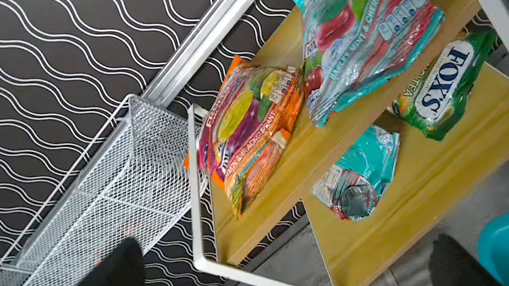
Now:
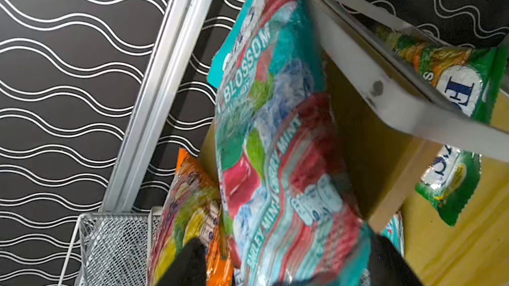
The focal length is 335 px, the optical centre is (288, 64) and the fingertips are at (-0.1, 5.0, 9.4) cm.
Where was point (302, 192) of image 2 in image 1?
[395, 8]
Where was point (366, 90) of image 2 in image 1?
out of view
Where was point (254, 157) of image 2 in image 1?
[358, 2]
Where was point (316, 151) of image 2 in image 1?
out of view
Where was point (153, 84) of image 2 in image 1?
[226, 5]
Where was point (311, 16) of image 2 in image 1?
out of view
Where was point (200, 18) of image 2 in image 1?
out of view
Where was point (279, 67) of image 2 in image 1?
out of view
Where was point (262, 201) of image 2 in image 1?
[352, 36]
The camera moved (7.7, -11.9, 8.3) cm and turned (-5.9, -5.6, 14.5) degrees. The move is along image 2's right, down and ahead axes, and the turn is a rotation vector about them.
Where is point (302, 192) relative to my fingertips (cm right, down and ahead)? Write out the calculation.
In image 1: (395, 8)
Lens distortion: small
Corrected for the turn = (395, 8) rotated by (5.9, 5.6, -14.5) degrees = (412, -62)
Disparity in y = -62 − 192 = -254 px
Pixels from centre = -62 − 64 = -126 px
Depth = (focal length × move down − pixels from centre × move ahead) ÷ disparity = (335 × (-11.9) − (-126) × 8.3) ÷ (-254) = (-3986.5 − (-1045.8)) ÷ (-254) = -2940.7 ÷ (-254) = 11.6 cm
Right of the camera ≈ 0.5 cm
Down from the camera ≈ 4.2 cm
From the fingertips = (right, down, depth) − fingertips = (0.5, 4.2, 11.6) − (-0.1, 5.0, 9.4) = (0.6, -0.8, 2.2) cm
Between the fingers? no
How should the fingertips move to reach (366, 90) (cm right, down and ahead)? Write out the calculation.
In image 1: out of view, so can't triangulate
Depth ≈ 11.7 cm
Right of the camera = (x − centre x) × depth ÷ focal length = (366 − 288) × 11.7 ÷ 335 = 2.7 cm
Down from the camera = (y − centre y) × depth ÷ focal length = (90 − 64) × 11.7 ÷ 335 = 0.9 cm
From the fingertips = (right, down, depth) − fingertips = (2.7, 0.9, 11.7) − (-0.1, 5.0, 9.4) = (2.8, -4.1, 2.3) cm
Between the fingers? no
